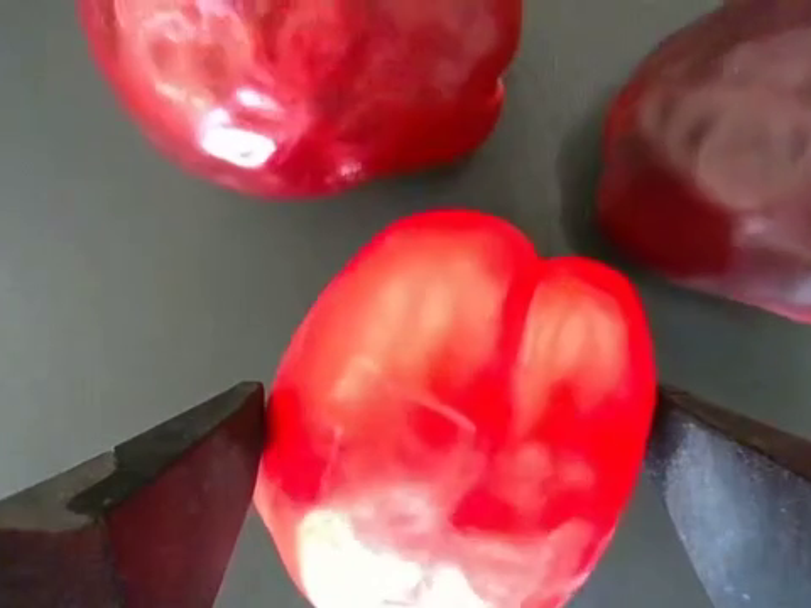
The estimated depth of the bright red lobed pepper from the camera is 9 centimetres.
